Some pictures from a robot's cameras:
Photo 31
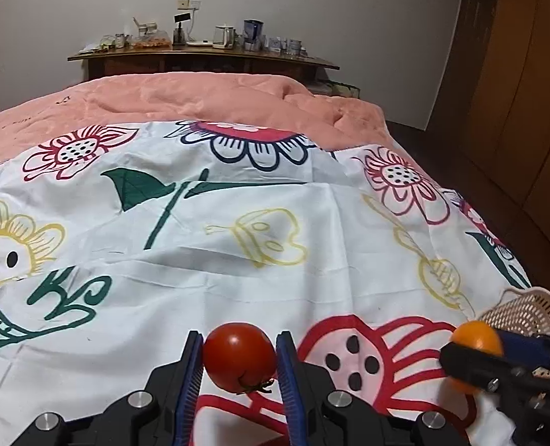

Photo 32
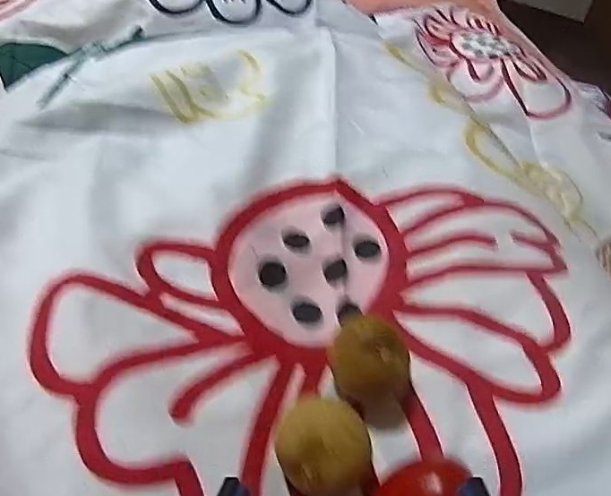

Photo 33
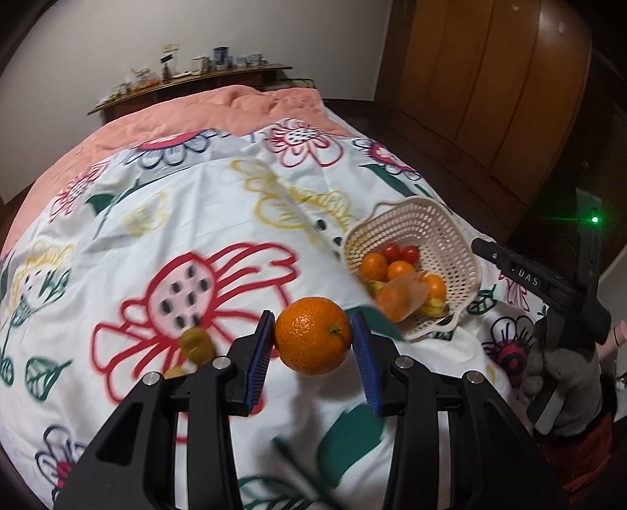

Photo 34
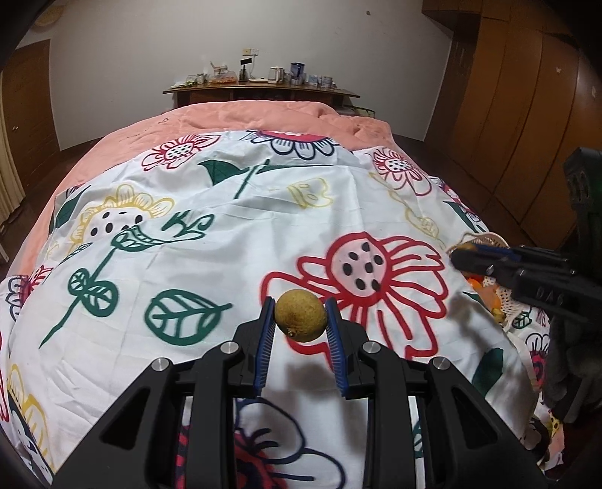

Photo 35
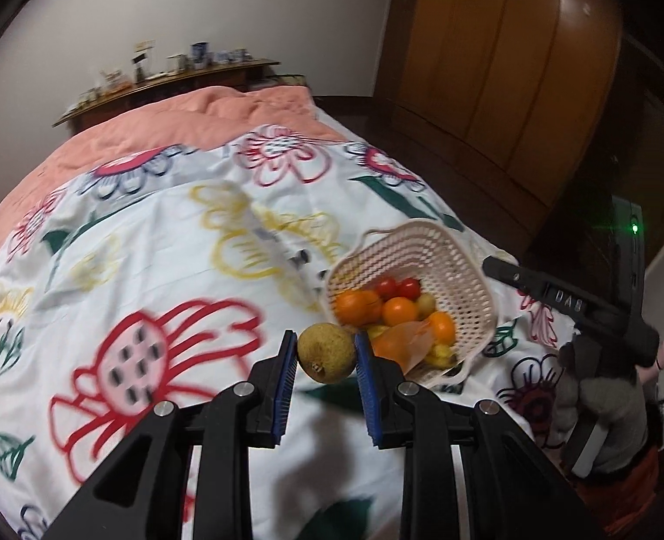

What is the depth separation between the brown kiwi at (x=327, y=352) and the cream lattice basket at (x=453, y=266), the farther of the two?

About 19.2 cm further away.

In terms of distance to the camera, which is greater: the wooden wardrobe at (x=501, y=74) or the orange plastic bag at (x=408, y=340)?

My answer is the wooden wardrobe.

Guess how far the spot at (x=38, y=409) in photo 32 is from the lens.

13.8 cm or so.

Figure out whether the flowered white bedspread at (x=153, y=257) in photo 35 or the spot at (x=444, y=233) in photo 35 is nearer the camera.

Pretty sure it's the flowered white bedspread at (x=153, y=257) in photo 35.

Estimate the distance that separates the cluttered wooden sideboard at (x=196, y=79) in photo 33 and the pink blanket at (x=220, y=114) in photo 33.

Approximately 160.2 cm.

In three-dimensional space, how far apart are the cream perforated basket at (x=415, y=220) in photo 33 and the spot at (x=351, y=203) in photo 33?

11.3 cm or so.

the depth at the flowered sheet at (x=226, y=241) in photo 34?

The depth is 21.9 cm.

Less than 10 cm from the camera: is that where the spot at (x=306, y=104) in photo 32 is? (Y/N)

N

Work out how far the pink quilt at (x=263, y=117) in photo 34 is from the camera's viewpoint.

75.5 cm from the camera.

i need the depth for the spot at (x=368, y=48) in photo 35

About 234.0 cm from the camera.

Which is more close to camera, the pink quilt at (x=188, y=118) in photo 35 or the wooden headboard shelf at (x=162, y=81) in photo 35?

That would be the pink quilt.

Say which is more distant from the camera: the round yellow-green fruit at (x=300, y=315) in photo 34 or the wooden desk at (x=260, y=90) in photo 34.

That would be the wooden desk.

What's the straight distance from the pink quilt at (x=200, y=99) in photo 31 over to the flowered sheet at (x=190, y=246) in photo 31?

64.8 cm

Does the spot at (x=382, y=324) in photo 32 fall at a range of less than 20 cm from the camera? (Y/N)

Y

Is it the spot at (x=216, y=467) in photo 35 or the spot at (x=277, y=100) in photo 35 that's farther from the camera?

Looks like the spot at (x=277, y=100) in photo 35.

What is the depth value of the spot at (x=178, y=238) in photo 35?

Approximately 21.7 cm.

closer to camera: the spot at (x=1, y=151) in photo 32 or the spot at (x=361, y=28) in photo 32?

The spot at (x=1, y=151) in photo 32, I think.

